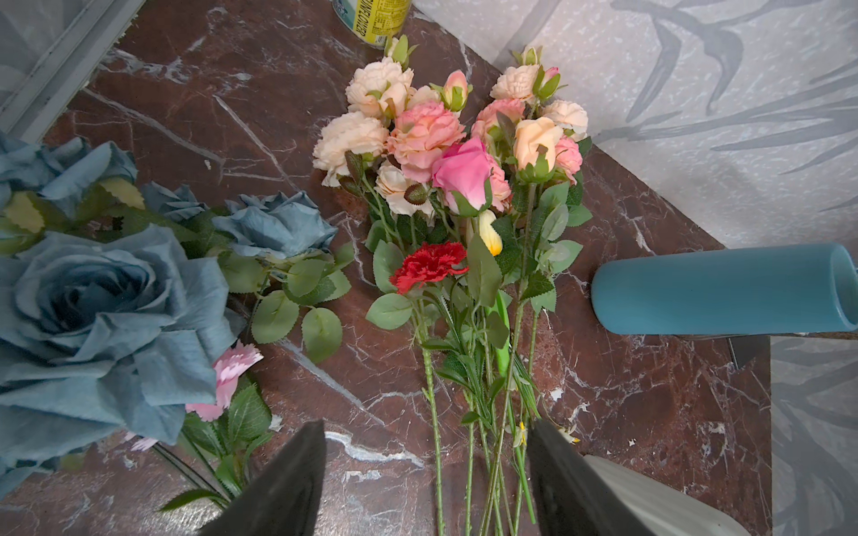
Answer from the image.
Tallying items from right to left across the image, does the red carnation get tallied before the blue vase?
No.
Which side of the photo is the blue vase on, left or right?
Right.
